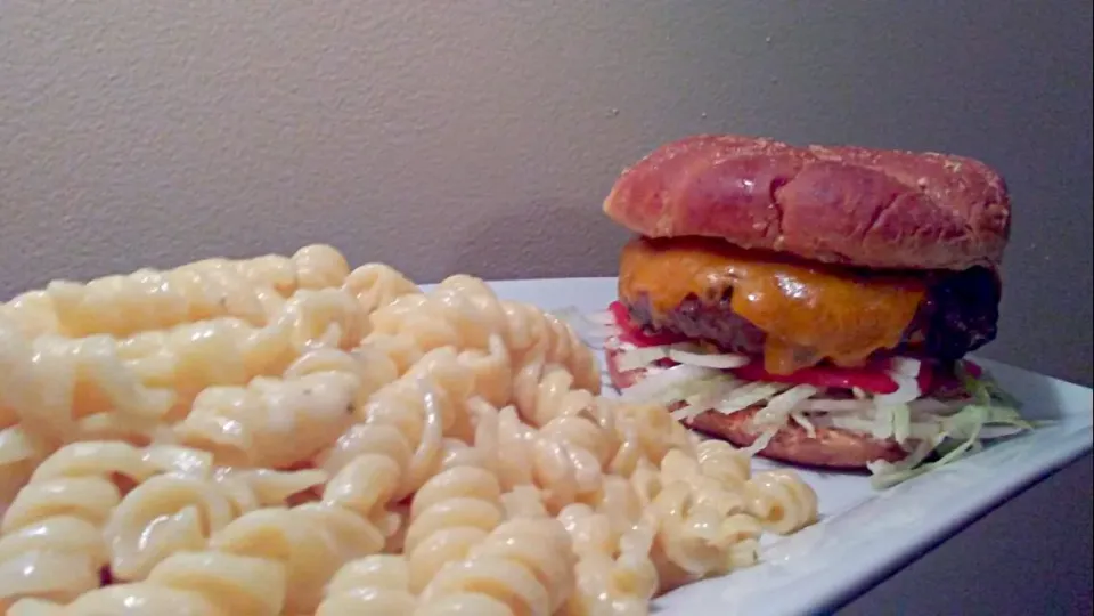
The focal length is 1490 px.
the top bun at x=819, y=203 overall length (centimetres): 10.5
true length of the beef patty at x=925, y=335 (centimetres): 9.8
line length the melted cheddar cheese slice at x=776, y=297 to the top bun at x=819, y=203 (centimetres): 2.7
